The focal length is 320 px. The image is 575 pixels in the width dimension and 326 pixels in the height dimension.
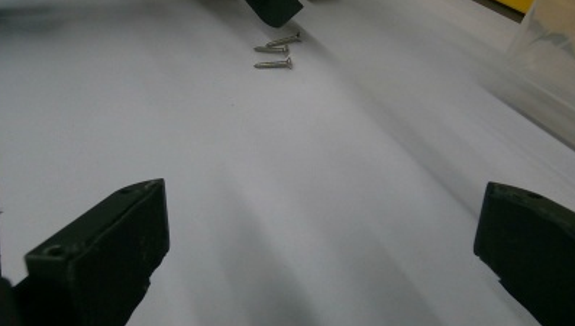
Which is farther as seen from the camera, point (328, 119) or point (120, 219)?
point (328, 119)

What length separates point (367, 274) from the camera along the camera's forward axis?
12.6 centimetres

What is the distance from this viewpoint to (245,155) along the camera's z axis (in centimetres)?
16.5

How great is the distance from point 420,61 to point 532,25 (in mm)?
58

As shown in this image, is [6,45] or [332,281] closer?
[332,281]

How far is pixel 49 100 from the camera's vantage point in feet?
0.669

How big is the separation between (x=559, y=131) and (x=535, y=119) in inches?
0.45

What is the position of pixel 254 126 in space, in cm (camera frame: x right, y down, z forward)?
(-1.8, -2.0, 17.5)

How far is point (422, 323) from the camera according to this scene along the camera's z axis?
0.114 m

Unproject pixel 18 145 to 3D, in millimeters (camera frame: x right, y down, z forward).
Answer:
(-158, -10, 184)

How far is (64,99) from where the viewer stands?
20.3cm

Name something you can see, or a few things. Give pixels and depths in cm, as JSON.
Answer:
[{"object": "screws", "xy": [273, 49], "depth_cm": 20.8}]

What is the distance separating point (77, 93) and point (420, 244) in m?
0.222

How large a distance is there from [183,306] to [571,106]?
21.1 cm

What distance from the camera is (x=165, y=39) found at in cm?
22.9

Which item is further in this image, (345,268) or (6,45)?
(6,45)

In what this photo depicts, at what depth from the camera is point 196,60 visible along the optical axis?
21.3cm

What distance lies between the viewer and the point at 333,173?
0.154 meters
